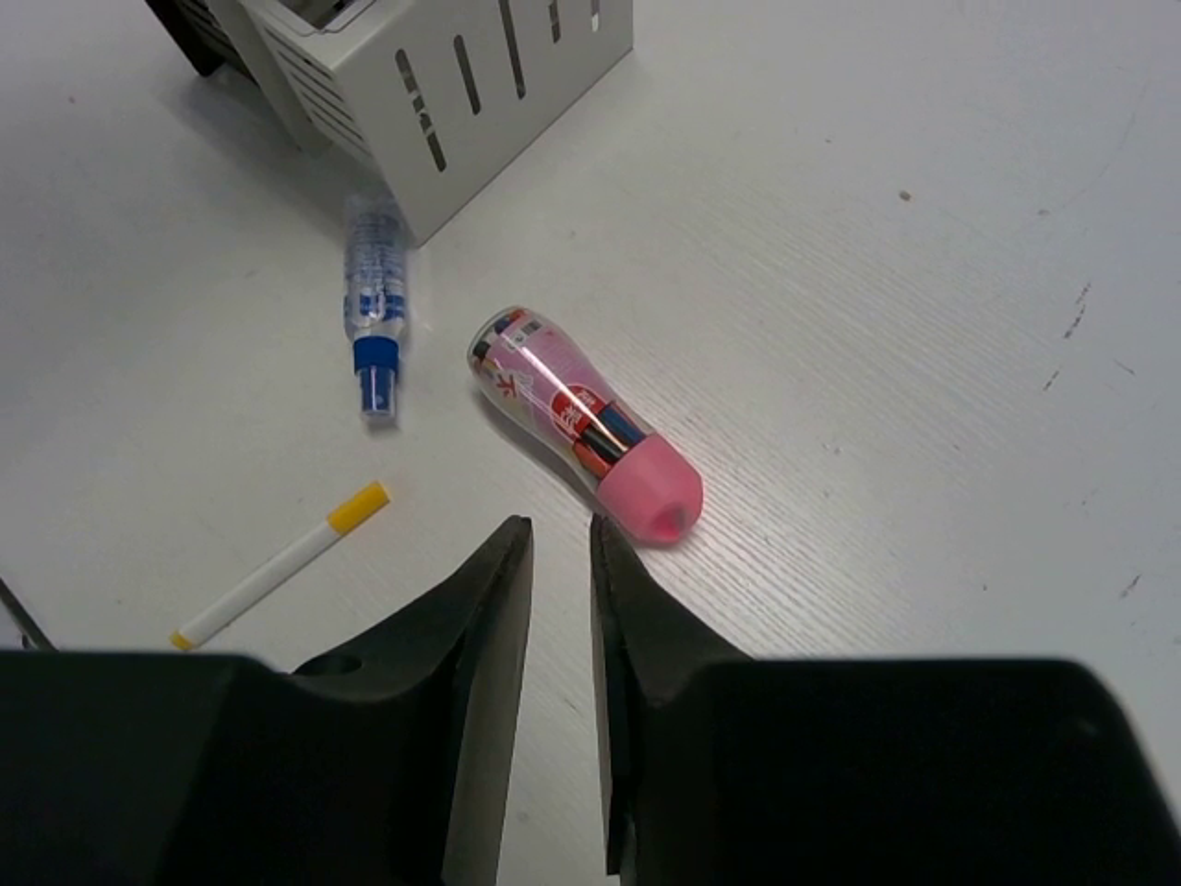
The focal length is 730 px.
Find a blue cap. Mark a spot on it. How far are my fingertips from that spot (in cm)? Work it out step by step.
Where the fingertips would meet: at (560, 534), depth ≈ 14.9 cm
Blue cap: at (375, 355), depth ≈ 36.8 cm
Ahead = object depth - fingertip depth = 36.8 - 14.9 = 21.9 cm
Right of the fingertips ≈ -10.4 cm
Down from the fingertips ≈ -6.7 cm
Total distance = √(ahead² + right² + down²) = √(21.9² + (-10.4)² + (-6.7)²) = 25.2 cm
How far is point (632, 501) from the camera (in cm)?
32.1
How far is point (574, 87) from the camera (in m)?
0.428
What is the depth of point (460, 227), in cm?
41.7
